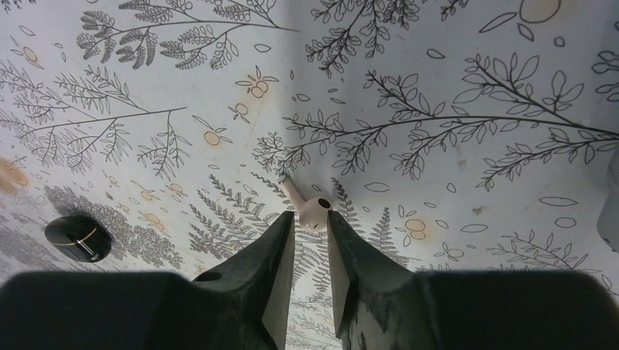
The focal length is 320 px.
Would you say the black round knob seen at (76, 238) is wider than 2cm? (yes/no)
yes
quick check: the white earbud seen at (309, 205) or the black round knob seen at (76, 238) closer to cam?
The white earbud, by the look of it.
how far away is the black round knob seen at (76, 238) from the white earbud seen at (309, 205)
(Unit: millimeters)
Straight line: 215mm.
